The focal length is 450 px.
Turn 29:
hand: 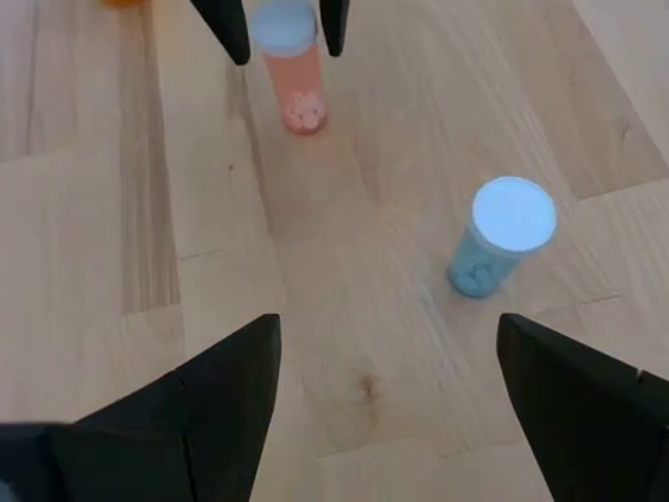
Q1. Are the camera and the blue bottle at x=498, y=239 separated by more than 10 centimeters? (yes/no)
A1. Yes

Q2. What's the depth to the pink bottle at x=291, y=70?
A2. Around 18.8 centimeters

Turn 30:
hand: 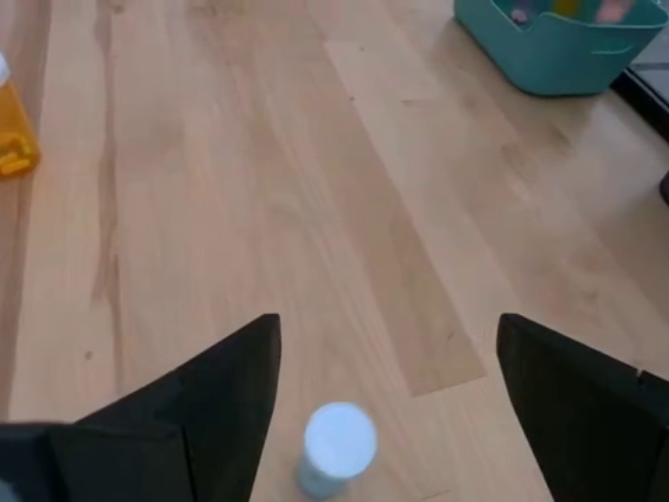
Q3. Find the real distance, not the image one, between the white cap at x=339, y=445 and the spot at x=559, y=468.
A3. Around 9.3 centimeters

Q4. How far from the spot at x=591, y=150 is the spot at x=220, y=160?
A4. Around 32.4 centimeters

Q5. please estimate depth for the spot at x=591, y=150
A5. Around 40.0 centimeters

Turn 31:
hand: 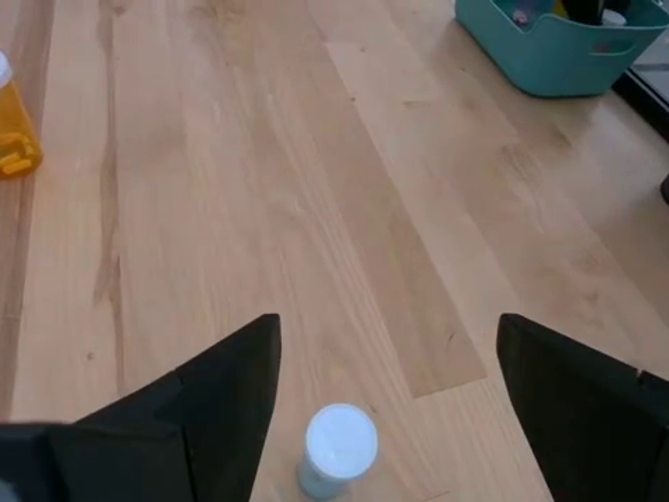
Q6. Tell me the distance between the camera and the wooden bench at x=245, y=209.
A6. Around 29.8 centimeters

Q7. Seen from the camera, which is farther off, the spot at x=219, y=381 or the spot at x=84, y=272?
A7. The spot at x=84, y=272

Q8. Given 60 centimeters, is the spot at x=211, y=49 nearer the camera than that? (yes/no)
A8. Yes

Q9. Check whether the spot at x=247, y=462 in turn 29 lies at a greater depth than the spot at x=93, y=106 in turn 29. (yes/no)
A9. No

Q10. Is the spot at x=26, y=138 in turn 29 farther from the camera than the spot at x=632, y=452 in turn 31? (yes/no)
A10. Yes

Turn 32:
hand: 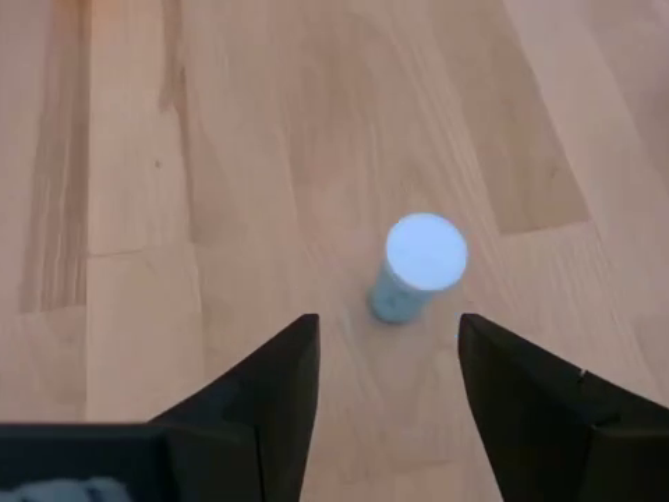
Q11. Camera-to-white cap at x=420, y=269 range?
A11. Around 13.9 centimeters

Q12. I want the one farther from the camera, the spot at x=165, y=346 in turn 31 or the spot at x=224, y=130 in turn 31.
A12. The spot at x=224, y=130 in turn 31

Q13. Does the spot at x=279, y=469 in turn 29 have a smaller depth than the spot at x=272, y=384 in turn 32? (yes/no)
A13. No

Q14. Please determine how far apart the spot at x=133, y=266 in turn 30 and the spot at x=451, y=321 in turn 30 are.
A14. Around 18.9 centimeters

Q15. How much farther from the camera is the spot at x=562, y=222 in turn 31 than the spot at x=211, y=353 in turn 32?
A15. 15.0 centimeters

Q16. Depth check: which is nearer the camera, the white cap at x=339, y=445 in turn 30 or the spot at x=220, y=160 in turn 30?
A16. The white cap at x=339, y=445 in turn 30

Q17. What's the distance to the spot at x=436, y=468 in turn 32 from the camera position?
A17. Around 17.5 centimeters

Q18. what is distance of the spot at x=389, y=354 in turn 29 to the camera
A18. Around 18.7 centimeters

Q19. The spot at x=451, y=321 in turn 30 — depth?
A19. Around 27.0 centimeters

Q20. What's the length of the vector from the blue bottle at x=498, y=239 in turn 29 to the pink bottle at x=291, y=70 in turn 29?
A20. Around 11.1 centimeters

